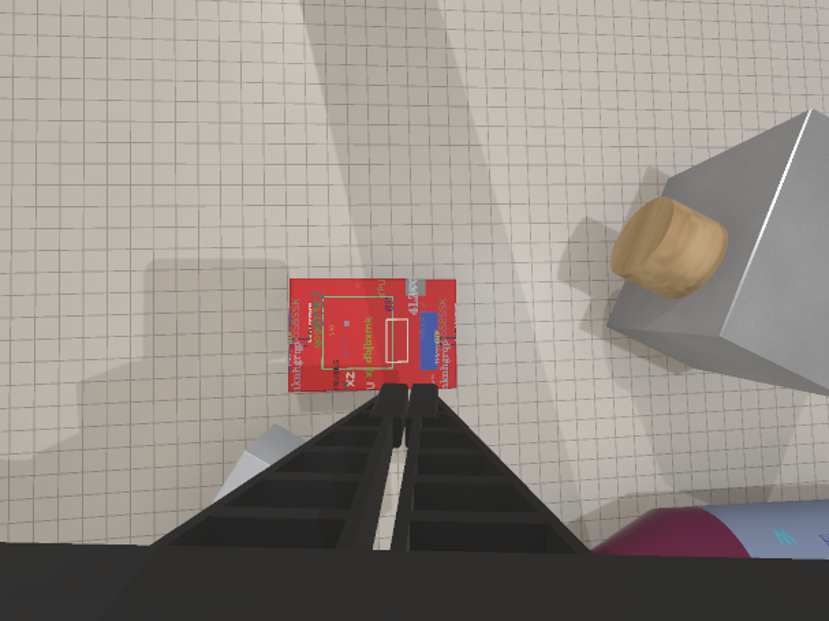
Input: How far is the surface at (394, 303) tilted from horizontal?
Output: roughly 0 deg
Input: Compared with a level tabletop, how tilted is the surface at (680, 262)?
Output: roughly 31 deg
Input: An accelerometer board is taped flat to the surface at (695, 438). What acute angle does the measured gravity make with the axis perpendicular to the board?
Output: roughly 0 deg
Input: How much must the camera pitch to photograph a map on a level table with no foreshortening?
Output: roughly 2 deg
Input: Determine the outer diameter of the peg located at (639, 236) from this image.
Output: roughly 35 millimetres
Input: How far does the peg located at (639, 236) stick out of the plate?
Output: roughly 23 millimetres
